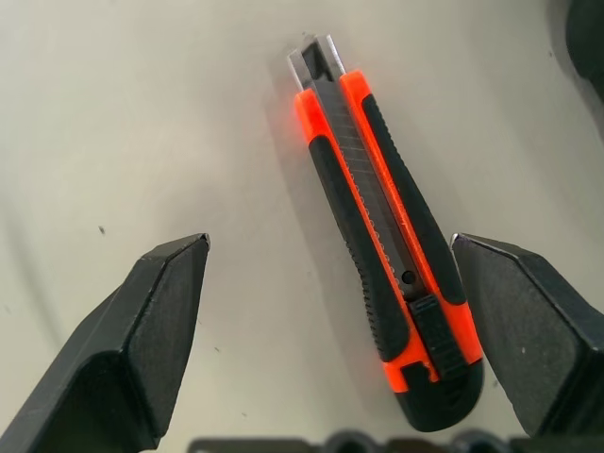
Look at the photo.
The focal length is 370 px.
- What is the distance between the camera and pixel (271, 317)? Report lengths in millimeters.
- 125mm
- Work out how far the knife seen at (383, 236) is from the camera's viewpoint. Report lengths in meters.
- 0.12m
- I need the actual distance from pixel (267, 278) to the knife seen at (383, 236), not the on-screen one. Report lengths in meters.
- 0.04m
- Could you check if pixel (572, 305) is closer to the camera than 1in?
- No
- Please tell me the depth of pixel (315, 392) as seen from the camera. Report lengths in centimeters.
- 12cm
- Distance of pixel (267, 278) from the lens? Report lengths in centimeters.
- 13cm
